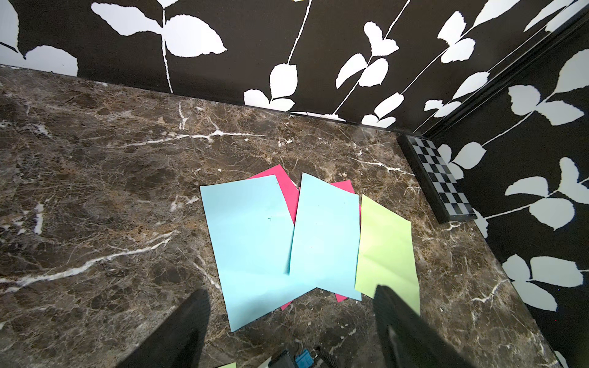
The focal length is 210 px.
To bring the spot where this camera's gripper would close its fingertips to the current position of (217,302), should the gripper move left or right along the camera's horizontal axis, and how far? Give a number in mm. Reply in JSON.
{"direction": "left", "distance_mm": 101}

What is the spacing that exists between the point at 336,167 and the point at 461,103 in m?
0.571

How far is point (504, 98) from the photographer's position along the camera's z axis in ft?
2.124

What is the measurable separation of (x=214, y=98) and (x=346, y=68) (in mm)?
328

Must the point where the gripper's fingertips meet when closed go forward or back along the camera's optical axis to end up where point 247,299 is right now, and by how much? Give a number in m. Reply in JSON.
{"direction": "forward", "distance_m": 0.210}

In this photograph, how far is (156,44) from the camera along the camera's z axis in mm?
382

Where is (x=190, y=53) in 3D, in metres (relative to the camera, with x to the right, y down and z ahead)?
(-0.194, -0.229, 0.405)

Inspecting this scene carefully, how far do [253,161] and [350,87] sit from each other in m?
0.337

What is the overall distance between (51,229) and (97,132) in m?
0.154

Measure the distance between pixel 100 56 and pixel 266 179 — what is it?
0.370m

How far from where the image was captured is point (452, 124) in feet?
2.537

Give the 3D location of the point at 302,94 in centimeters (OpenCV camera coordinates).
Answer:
(3.5, -20.8, 54.7)

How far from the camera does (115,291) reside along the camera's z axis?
25.5cm

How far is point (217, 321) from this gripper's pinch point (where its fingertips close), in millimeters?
247

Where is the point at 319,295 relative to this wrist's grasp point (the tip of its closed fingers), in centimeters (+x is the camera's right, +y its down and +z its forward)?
(5.2, 13.6, 25.6)

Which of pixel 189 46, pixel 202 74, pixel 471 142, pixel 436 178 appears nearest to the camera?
pixel 189 46

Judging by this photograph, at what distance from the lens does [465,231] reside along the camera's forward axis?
0.601 metres

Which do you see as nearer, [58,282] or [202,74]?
[58,282]

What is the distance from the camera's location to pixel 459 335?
1.379 feet

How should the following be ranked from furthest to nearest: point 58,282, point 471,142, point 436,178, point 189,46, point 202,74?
point 471,142, point 436,178, point 202,74, point 189,46, point 58,282

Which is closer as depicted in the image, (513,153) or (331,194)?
(331,194)

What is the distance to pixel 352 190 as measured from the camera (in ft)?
1.652

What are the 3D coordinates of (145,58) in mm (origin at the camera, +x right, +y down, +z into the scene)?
(-278, -217, 397)

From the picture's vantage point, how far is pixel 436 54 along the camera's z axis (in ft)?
1.735

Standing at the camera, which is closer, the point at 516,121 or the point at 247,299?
the point at 247,299

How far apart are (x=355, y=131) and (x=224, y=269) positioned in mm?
511

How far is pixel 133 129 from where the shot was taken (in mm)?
364
